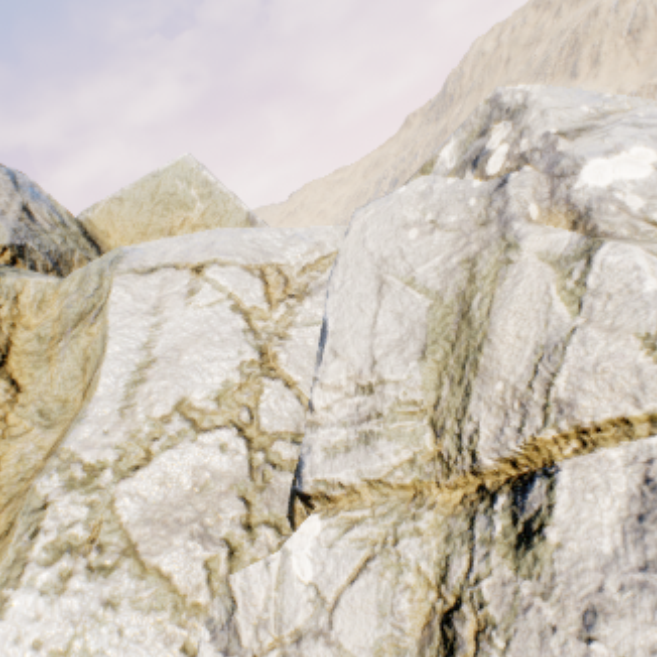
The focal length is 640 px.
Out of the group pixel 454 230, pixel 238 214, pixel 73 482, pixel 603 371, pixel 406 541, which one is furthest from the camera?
pixel 238 214

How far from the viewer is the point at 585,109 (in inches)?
234

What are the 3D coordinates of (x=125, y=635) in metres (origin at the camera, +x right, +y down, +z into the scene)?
(-1.86, 2.82, 6.23)

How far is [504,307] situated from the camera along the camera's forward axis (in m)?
5.07

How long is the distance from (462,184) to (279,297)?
11.6ft

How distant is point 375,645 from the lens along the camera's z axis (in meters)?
4.75

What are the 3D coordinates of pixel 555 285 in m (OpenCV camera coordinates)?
(1.68, -0.33, 4.71)

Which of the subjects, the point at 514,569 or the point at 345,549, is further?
the point at 345,549

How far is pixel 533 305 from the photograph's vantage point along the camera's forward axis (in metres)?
4.82

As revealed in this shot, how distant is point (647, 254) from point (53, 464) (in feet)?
20.1

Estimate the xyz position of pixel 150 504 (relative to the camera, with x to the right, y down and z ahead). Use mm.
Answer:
(-1869, 1834, 7004)

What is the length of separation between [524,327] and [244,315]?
14.8 feet

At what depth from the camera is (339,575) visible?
16.9 feet

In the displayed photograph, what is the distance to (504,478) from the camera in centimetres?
452

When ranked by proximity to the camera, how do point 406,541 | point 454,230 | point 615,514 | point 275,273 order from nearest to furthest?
point 615,514 → point 406,541 → point 454,230 → point 275,273

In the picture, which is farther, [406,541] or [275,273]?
[275,273]

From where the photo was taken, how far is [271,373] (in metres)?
8.01

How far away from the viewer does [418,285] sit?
593cm

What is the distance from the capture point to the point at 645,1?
75.5 metres

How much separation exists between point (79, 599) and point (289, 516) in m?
2.14

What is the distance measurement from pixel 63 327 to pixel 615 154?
7121 millimetres

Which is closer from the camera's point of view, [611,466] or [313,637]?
[611,466]

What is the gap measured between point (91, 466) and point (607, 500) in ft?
17.7
